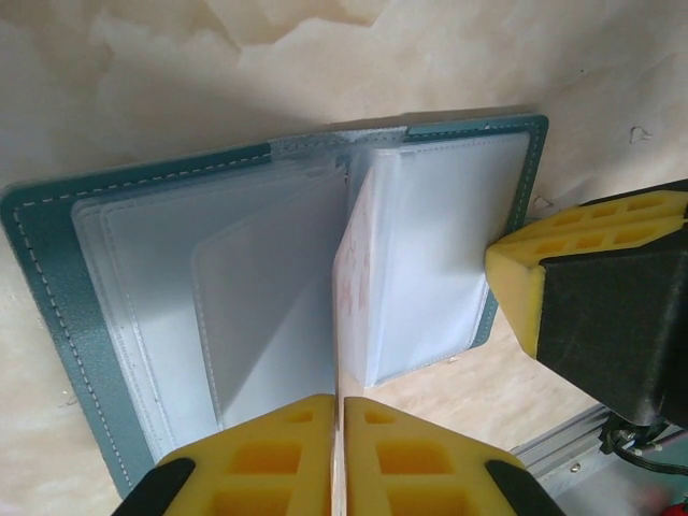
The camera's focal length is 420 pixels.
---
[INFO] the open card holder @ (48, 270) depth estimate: 95 mm
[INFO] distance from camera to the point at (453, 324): 175 mm
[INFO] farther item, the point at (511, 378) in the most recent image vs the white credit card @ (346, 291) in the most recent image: the point at (511, 378) in the most recent image
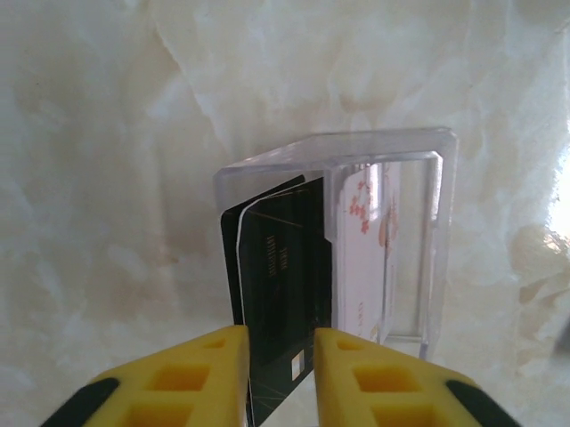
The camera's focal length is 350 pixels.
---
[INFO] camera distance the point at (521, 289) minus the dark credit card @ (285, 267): 49 mm
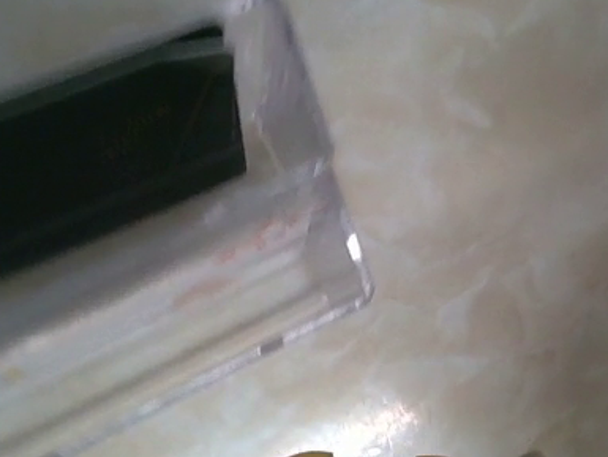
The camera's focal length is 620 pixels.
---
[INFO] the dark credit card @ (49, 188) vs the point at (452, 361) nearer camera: the dark credit card @ (49, 188)
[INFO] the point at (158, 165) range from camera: 130 mm
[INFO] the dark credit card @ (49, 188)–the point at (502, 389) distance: 156 mm
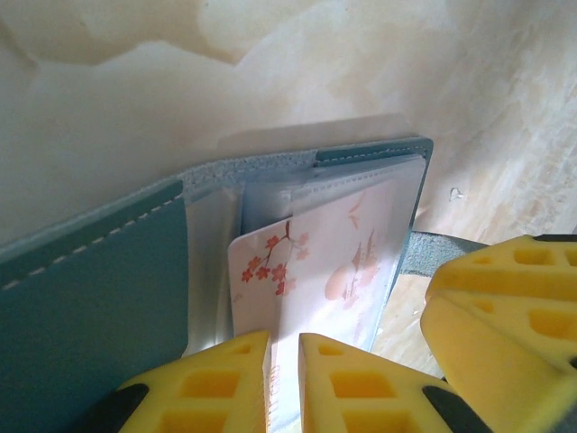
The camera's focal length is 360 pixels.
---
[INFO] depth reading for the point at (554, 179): 289 mm
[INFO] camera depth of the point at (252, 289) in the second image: 100 mm
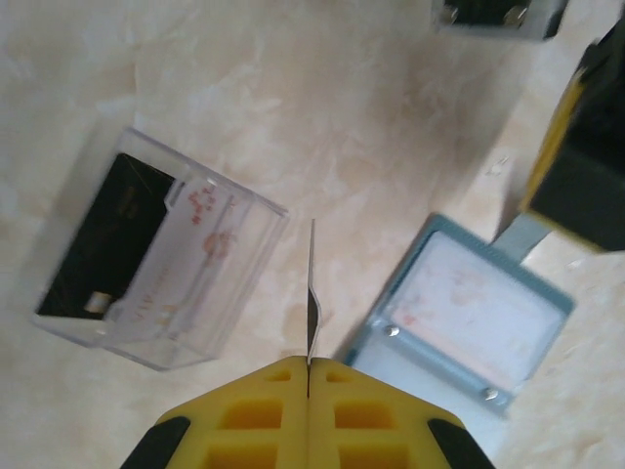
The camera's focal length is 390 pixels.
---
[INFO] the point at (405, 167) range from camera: 239 mm
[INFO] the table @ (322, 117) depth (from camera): 239 mm
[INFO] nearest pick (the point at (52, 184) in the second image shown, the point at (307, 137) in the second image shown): the point at (307, 137) in the second image shown
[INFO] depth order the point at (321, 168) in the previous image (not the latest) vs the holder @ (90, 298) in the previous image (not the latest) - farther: the point at (321, 168) in the previous image (not the latest)
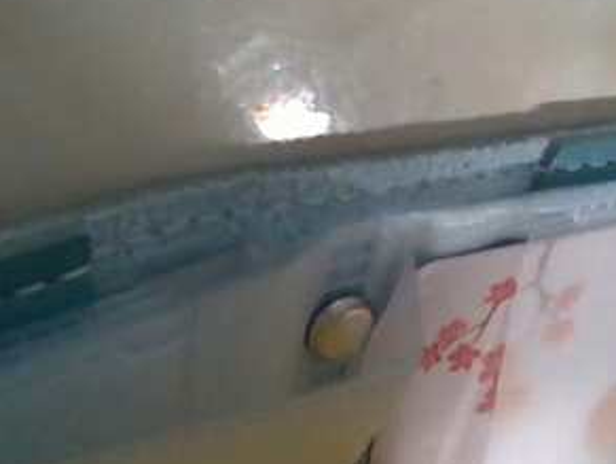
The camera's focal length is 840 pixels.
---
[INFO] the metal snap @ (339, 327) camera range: 71 mm
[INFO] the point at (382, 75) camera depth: 66 mm
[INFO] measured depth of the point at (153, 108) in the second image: 161 mm
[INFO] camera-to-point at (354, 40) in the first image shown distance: 107 mm
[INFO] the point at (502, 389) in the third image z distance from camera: 205 mm
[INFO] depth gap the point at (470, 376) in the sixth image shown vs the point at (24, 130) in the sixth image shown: 27 mm
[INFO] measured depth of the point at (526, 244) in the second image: 154 mm
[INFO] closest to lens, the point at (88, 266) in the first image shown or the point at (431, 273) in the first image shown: the point at (88, 266) in the first image shown
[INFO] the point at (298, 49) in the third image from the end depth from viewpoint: 79 mm
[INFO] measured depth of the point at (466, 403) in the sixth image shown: 85 mm
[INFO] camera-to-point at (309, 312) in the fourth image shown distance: 100 mm
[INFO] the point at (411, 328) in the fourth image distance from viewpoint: 217 mm
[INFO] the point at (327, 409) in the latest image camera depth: 76 mm
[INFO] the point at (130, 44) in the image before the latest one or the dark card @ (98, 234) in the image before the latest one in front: the dark card @ (98, 234) in the image before the latest one
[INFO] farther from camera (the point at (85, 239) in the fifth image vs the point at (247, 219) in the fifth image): the point at (247, 219) in the fifth image
